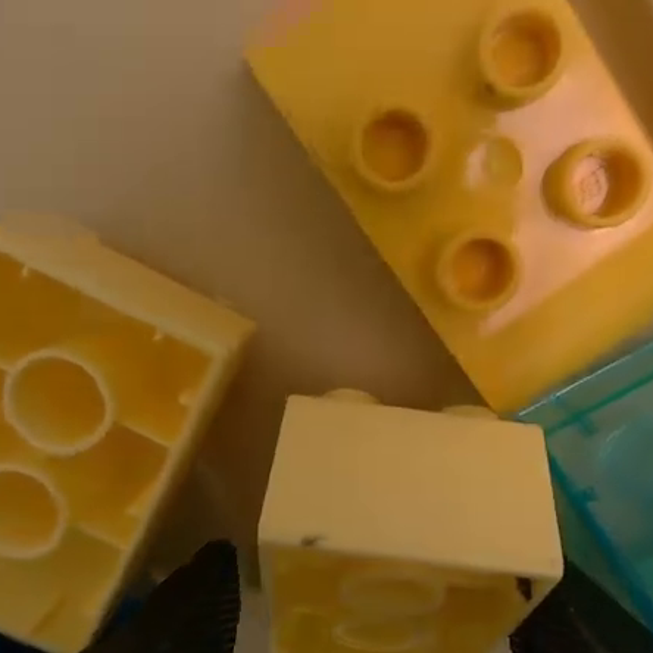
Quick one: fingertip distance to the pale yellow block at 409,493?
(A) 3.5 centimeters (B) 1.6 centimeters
(A) 3.5 centimeters
